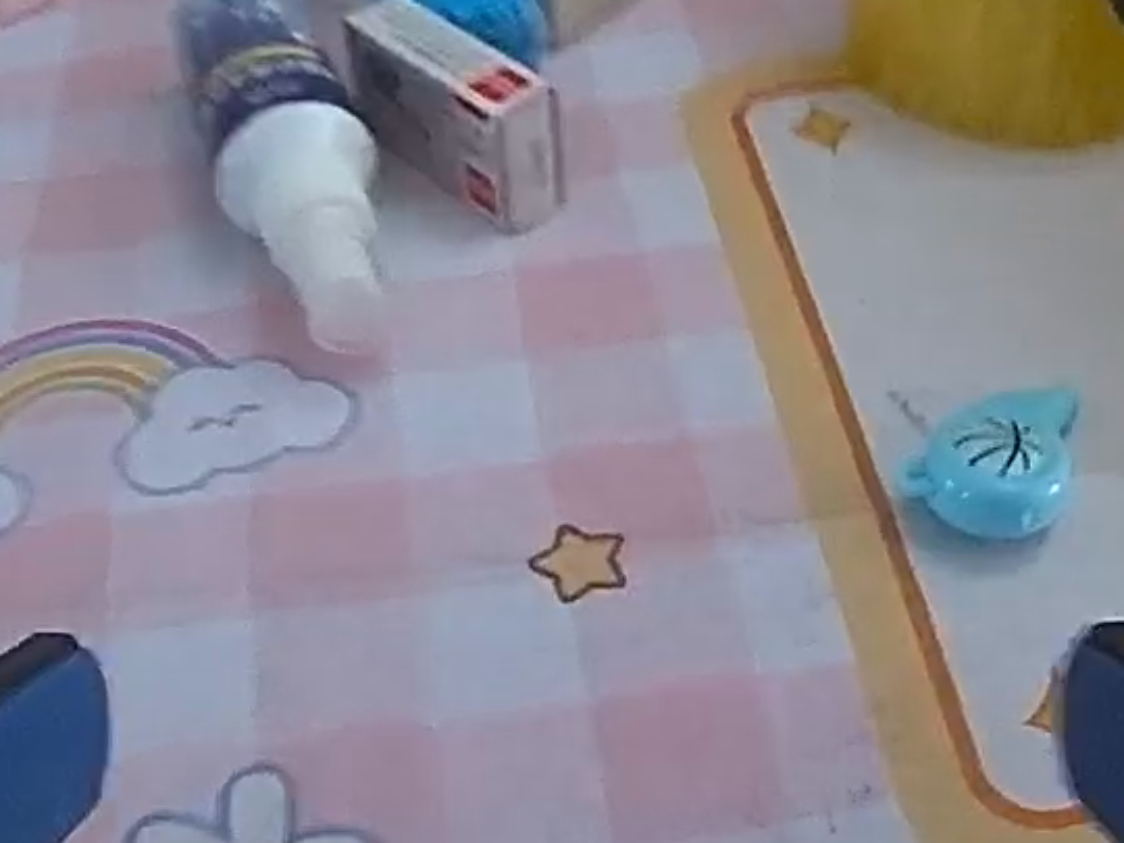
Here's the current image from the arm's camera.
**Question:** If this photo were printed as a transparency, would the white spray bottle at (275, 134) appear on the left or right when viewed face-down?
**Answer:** right

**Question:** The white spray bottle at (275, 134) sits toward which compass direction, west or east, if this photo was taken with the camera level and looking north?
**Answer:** west

